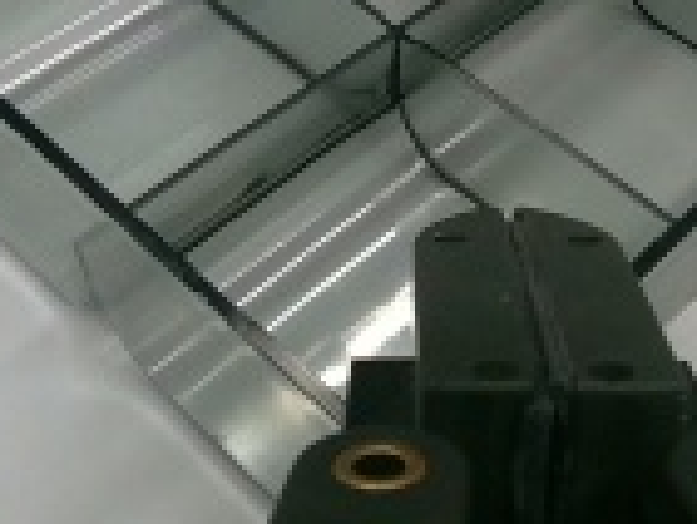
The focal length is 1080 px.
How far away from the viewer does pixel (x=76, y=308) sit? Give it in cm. 17.2 centimetres
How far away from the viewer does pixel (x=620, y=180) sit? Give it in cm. 18.4 centimetres
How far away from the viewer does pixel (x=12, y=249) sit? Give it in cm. 17.9 centimetres
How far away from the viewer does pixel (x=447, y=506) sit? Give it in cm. 6.8 centimetres
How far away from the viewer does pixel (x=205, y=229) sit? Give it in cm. 17.1 centimetres
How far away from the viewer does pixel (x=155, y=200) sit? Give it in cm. 15.6 centimetres
